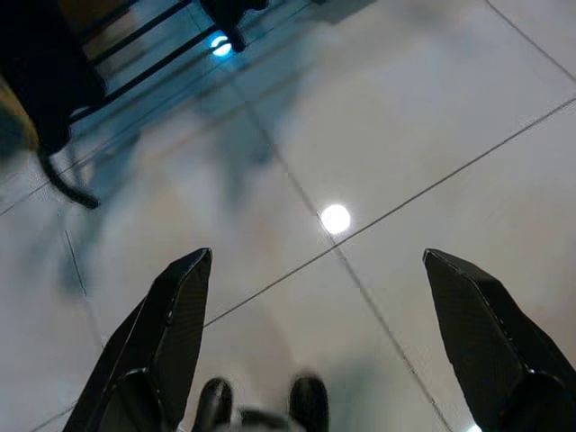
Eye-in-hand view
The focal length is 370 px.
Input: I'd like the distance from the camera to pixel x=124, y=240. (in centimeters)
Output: 85.6
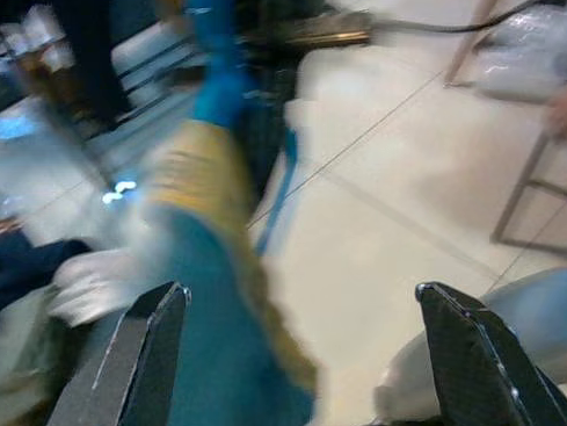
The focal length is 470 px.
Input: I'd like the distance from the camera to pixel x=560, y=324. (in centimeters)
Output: 35.0
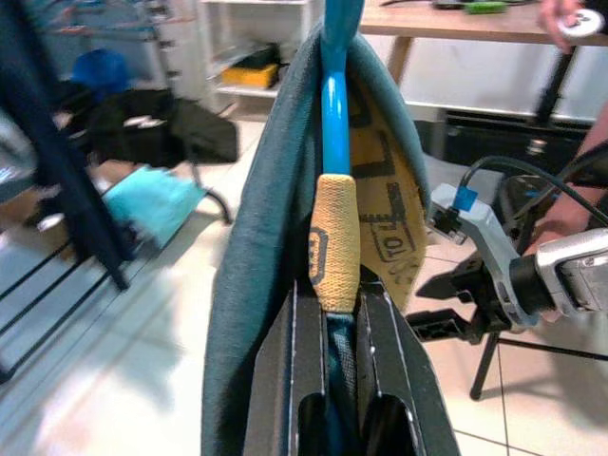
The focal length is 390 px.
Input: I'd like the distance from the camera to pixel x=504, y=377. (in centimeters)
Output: 96.8
